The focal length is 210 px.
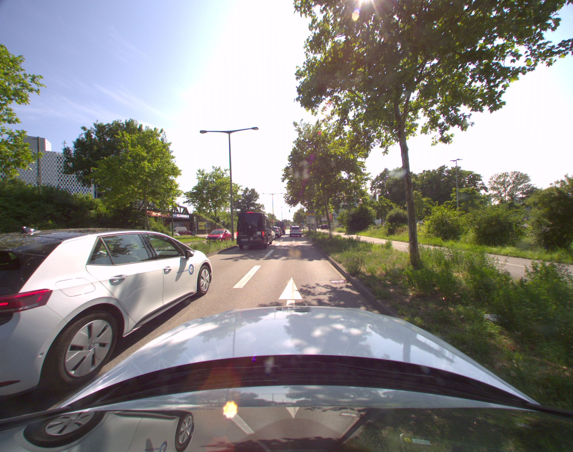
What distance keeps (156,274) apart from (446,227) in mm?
18405

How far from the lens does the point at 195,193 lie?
118ft

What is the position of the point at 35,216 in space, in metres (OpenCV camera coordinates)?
(-27.43, -0.88, 23.03)

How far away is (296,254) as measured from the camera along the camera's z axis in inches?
468

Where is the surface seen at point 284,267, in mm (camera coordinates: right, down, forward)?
(-234, 1609, 8227)

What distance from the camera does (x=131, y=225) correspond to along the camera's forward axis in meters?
31.3

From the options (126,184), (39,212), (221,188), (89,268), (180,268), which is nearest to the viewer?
(89,268)

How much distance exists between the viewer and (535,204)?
9275mm

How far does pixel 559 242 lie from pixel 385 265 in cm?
872

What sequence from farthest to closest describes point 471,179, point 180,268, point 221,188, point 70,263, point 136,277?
point 471,179
point 221,188
point 180,268
point 136,277
point 70,263

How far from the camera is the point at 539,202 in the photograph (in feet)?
29.4

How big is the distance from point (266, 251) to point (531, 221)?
13029 mm

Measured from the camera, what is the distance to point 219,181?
37.1m

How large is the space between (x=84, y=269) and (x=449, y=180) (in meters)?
95.8

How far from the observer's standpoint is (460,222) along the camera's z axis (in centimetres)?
1452

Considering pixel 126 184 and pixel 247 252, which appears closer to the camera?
pixel 247 252

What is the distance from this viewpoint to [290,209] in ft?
184

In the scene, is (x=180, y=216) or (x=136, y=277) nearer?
(x=136, y=277)

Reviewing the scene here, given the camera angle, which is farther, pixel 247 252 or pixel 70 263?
pixel 247 252

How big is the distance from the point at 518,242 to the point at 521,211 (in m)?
1.78

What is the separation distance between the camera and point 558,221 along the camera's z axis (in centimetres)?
896

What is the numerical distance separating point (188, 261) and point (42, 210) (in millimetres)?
32641

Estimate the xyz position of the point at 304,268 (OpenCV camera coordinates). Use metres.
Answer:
(0.52, 1.59, 7.95)
